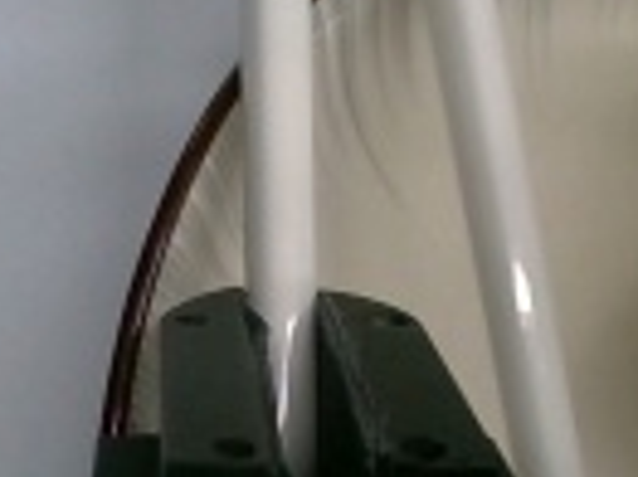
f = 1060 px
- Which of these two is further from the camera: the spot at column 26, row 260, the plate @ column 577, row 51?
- Looks like the plate @ column 577, row 51.
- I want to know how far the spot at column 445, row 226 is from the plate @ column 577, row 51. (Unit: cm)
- Roughly 3.2 centimetres.
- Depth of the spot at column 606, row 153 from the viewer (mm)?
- About 159 millimetres from the camera.
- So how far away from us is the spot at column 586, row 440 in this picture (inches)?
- Roughly 5.7 inches from the viewpoint.
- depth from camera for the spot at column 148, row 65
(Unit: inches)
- That's 5.8 inches.
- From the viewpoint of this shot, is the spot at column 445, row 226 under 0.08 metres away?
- No.
